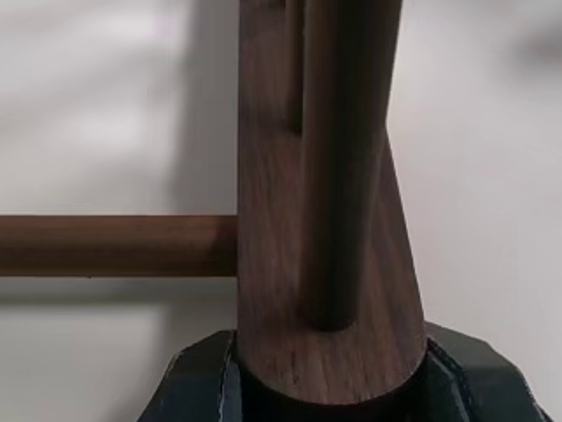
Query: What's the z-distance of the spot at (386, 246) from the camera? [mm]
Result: 96 millimeters
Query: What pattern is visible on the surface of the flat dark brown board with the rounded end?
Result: The surface shows a fine, streaked wood grain running along its length.
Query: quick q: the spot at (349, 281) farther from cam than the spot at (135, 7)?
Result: nope
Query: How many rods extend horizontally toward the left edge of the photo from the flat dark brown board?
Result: One rod
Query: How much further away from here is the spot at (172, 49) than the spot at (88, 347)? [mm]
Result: 62 millimeters
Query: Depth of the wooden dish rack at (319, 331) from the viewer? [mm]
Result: 85 millimeters
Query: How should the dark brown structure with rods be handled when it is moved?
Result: It should be gripped firmly by a solid part and moved slowly so that its rods do not strike anything.
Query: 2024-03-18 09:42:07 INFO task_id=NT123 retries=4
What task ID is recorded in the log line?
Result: NT123
